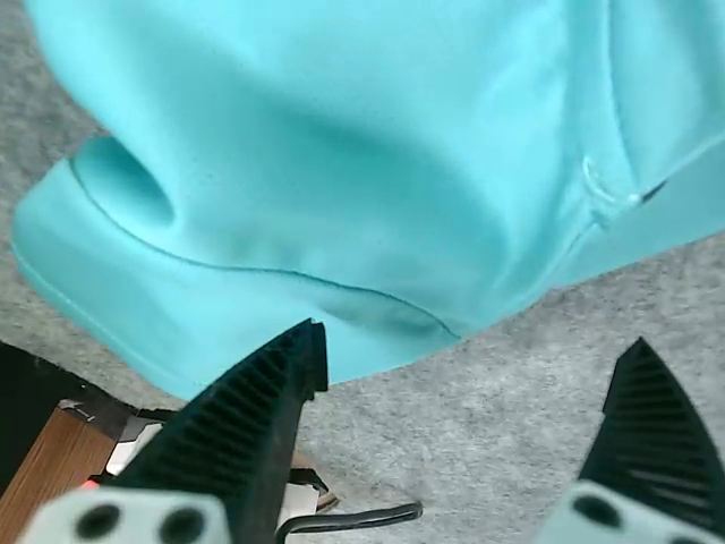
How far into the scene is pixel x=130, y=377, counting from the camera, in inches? Somewhere near 8.2 in.
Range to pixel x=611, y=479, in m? The depth is 0.081 m.
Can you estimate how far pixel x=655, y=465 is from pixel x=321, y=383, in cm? Just about 7.2 cm.
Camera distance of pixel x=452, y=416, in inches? 7.9 in.
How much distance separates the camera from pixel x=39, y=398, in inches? 8.2 in from the camera.
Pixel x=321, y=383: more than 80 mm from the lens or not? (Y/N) Y
